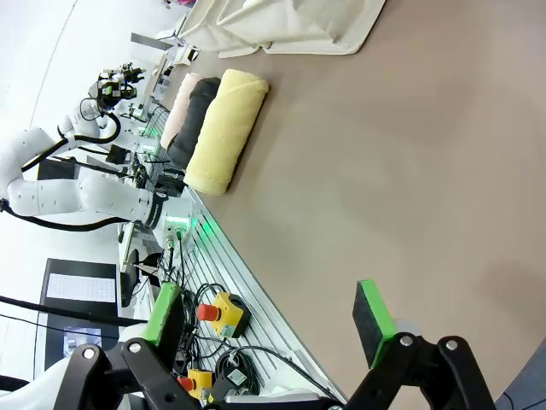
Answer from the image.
The real width of the yellow towel at (223, 130) is roughly 3 inches.
